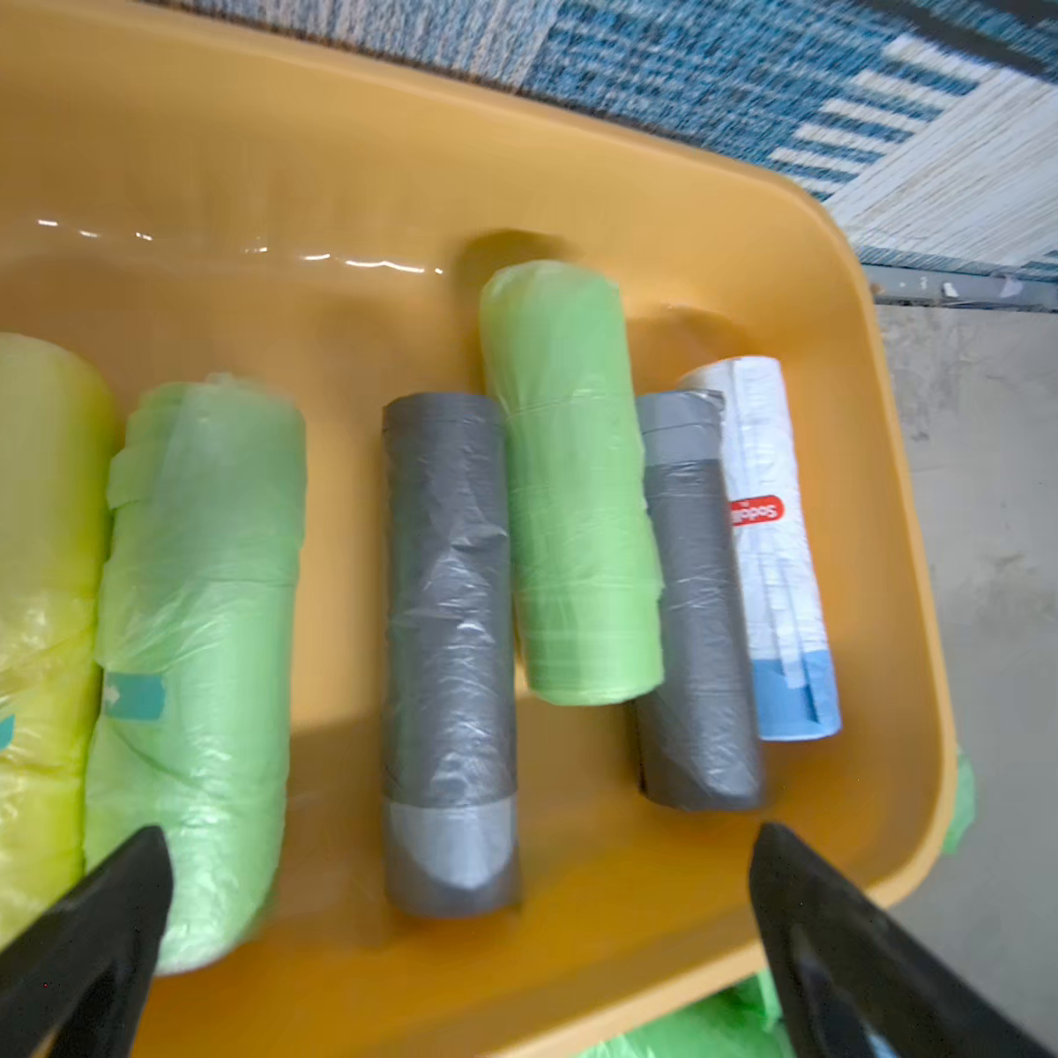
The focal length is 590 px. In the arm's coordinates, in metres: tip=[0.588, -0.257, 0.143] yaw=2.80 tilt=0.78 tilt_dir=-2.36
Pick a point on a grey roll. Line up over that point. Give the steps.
Grey roll: pixel (448, 725)
Going straight down, the gripper lands at: (335, 750)
Gap right in the image ~ 0.022 m
Gap up in the image ~ 0.010 m
Image right, in the arm's axes = (cos(yaw), sin(yaw)) = (cos(2.80), sin(2.80)) = (-0.942, 0.335)
Image up, in the arm's axes = (-sin(yaw), cos(yaw)) = (-0.335, -0.942)
Move = gap right * image right + gap up * image up = 0.022 * (-0.942, 0.335) + 0.010 * (-0.335, -0.942) = (-0.024, -0.002) m
Goal = tip + move = (0.588, -0.257) + (-0.024, -0.002) = (0.564, -0.259) m
Distance to move = sqrt((-0.024)**2 + (-0.002)**2) = 0.024 m
Already lined up (within 0.02 m)? 0.024 >= 0.02, so no
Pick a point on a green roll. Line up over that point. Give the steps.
Green roll: pixel (554, 328)
Going straight down, the gripper lands at: (335, 750)
Gap right in the image ~ 0.057 m
Gap up in the image ~ 0.126 m
Image right, in the arm's axes = (cos(yaw), sin(yaw)) = (cos(2.80), sin(2.80)) = (-0.942, 0.335)
Image up, in the arm's axes = (-sin(yaw), cos(yaw)) = (-0.335, -0.942)
Move = gap right * image right + gap up * image up = 0.057 * (-0.942, 0.335) + 0.126 * (-0.335, -0.942) = (-0.096, -0.100) m
Goal = tip + move = (0.588, -0.257) + (-0.096, -0.100) = (0.492, -0.357) m
Distance to move = sqrt((-0.096)**2 + (-0.100)**2) = 0.139 m
Already lined up (within 0.02 m)? 0.139 >= 0.02, so no
